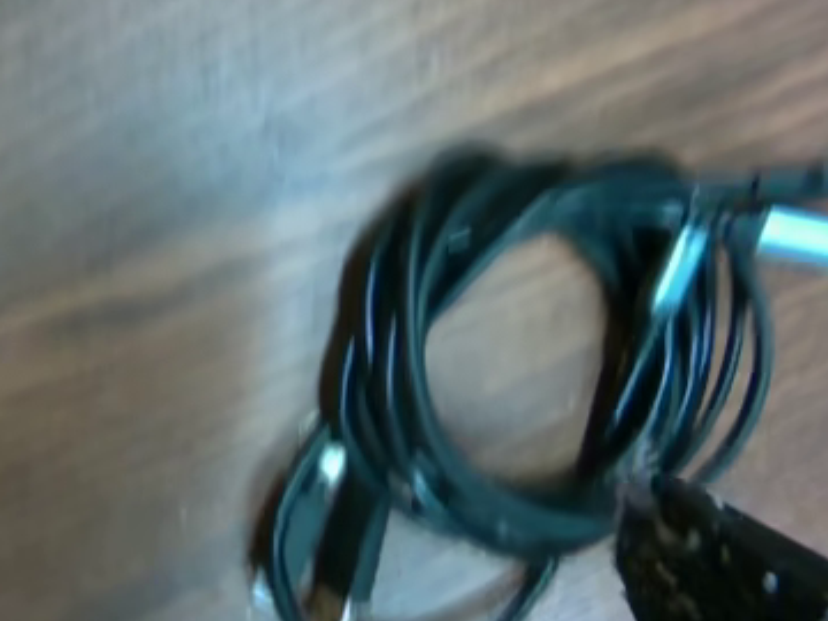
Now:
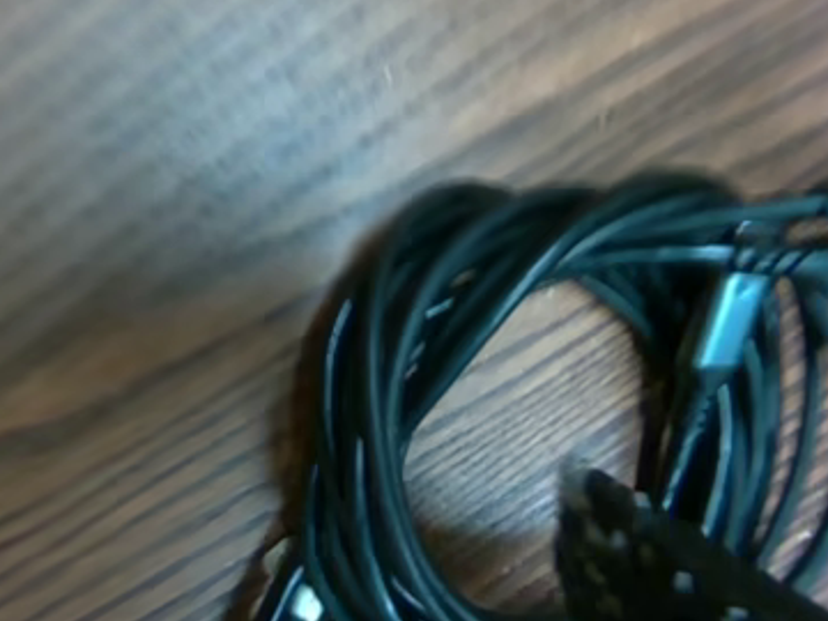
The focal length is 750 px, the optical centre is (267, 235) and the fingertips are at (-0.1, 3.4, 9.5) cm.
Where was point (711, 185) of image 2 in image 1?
[672, 165]
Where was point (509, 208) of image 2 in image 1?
[514, 169]
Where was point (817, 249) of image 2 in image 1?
[747, 213]
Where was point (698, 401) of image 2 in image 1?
[649, 333]
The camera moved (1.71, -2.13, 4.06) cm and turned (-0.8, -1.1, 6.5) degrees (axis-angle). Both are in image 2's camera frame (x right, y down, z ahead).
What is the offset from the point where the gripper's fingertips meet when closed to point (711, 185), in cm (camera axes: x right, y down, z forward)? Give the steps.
In image 1: (672, 165)
Lens distortion: small
Without the rotation = (672, 165) rotated by (0.8, 1.1, -6.5) degrees = (680, 107)
Shift in y = 107 - 185 = -78 px
Pixels from centre = 107 - 235 = -128 px
Depth = (focal length * move down - pixels from centre * move ahead) / shift = (750 * (-2.13) - (-128) * 4.06) / (-78) = (-1597.5 - (-519.68)) / (-78) = -1077.82 / (-78) = 13.8 cm
Right of the camera = (x - centre x) * depth / focal length = (711 - 267) * 13.8 / 750 = 8.2 cm
Down from the camera = (y - centre y) * depth / focal length = (185 - 235) * 13.8 / 750 = -0.9 cm
From the fingertips = (right, down, depth) - fingertips = (8.2, -0.9, 13.8) - (-0.1, 3.4, 9.5) = (8.3, -4.3, 4.3) cm
Between the fingers? no
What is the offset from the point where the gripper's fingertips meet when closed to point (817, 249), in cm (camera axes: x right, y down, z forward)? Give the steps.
In image 1: (747, 213)
Lens distortion: small
Without the rotation = (747, 213) rotated by (0.8, 1.1, -6.5) degrees = (762, 146)
Shift in y = 146 - 249 = -103 px
Pixels from centre = 146 - 235 = -89 px
Depth = (focal length * move down - pixels from centre * move ahead) / shift = (750 * (-2.13) - (-89) * 4.06) / (-103) = (-1597.5 - (-361.34)) / (-103) = -1236.16 / (-103) = 12.0 cm
Right of the camera = (x - centre x) * depth / focal length = (817 - 267) * 12.0 / 750 = 8.8 cm
Down from the camera = (y - centre y) * depth / focal length = (249 - 235) * 12.0 / 750 = 0.2 cm
From the fingertips = (right, down, depth) - fingertips = (8.8, 0.2, 12.0) - (-0.1, 3.4, 9.5) = (8.9, -3.2, 2.5) cm
Between the fingers? no
